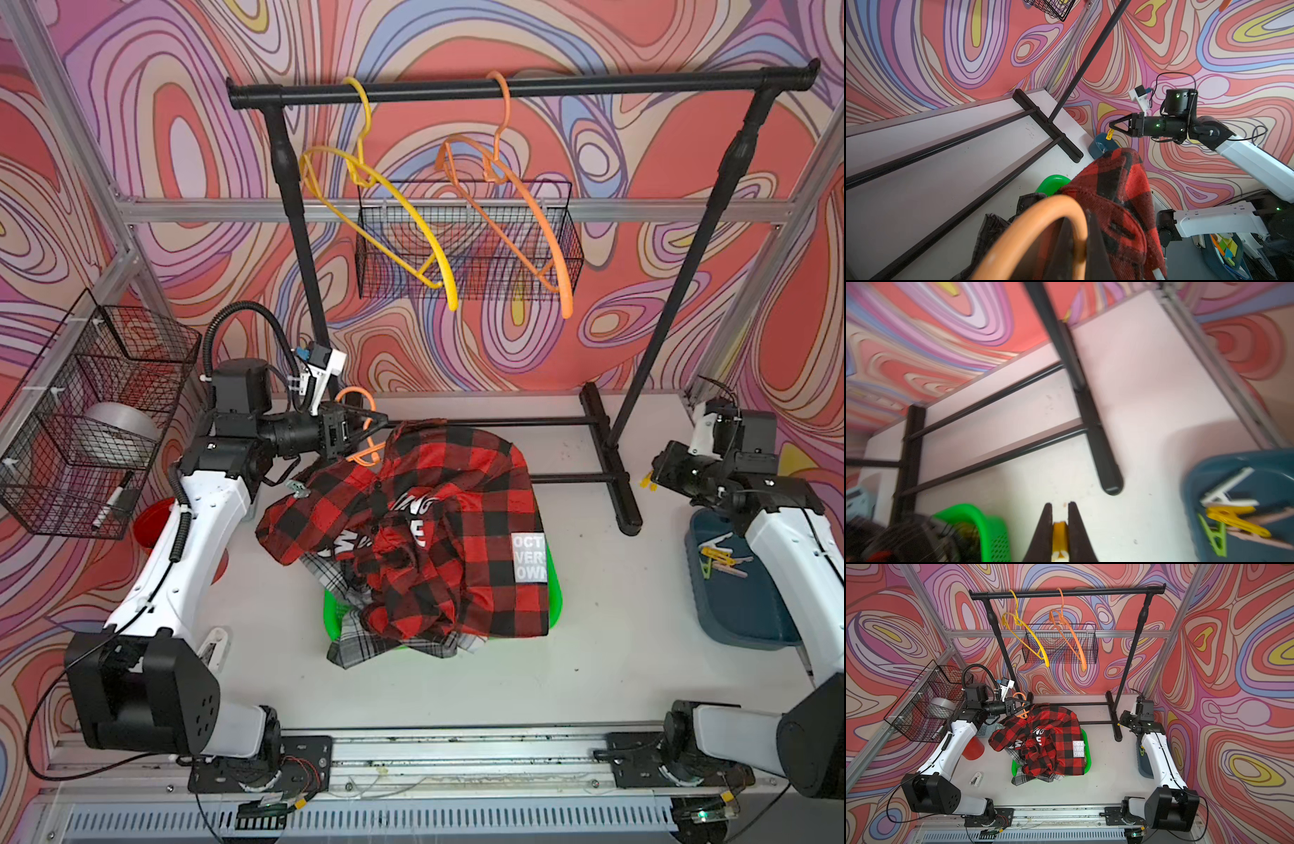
Find the distance between the spot at pixel x=942, y=229 and the camera. Give it in cm. Format: JSON
Answer:
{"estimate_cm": 29}
Find the distance between the spot at pixel x=1181, y=32 and the camera. Give it in cm. Format: JSON
Answer:
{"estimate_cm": 58}
Find the distance between the spot at pixel x=989, y=64 and the camera. Give it in cm. Format: JSON
Answer:
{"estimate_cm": 52}
Find the distance between the spot at pixel x=925, y=196 and the camera. Give it in cm. Format: JSON
Answer:
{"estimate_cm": 32}
Find the distance between the spot at pixel x=1053, y=106 and the camera. Give it in cm. Format: JSON
Answer:
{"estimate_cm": 81}
